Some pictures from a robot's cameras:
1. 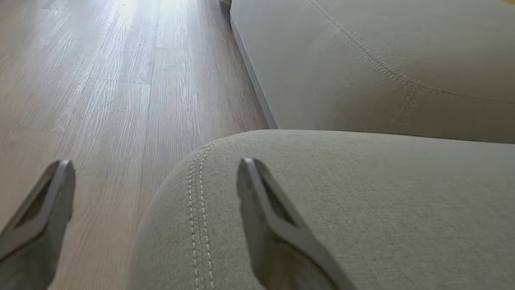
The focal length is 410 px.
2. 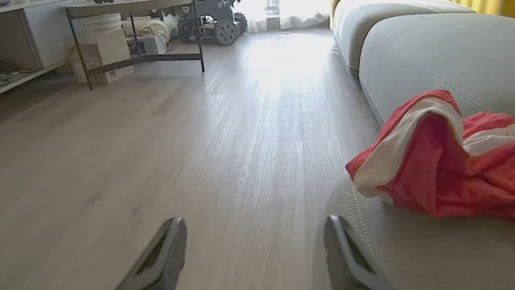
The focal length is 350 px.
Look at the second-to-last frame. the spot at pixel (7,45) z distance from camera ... 118 cm
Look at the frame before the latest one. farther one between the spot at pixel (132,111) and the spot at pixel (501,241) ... the spot at pixel (132,111)
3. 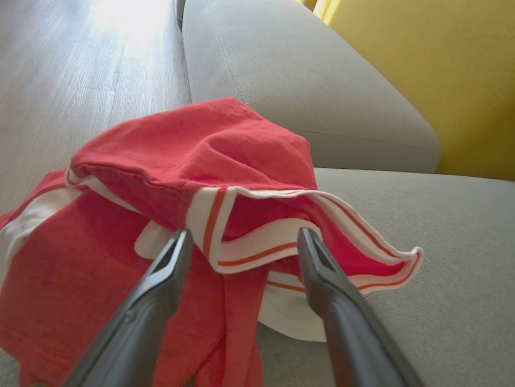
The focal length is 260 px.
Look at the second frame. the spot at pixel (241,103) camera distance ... 179 cm
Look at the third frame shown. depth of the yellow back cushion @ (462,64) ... 66 cm
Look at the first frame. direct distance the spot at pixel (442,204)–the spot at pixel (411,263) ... 7 cm
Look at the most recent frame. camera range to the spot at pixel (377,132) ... 59 cm
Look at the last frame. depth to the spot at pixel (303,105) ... 54 cm
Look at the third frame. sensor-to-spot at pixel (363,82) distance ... 73 cm
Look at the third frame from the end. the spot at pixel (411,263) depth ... 25 cm
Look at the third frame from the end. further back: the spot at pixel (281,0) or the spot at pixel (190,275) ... the spot at pixel (281,0)
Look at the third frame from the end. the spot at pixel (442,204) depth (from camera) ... 30 cm
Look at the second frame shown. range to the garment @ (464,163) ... 29 cm
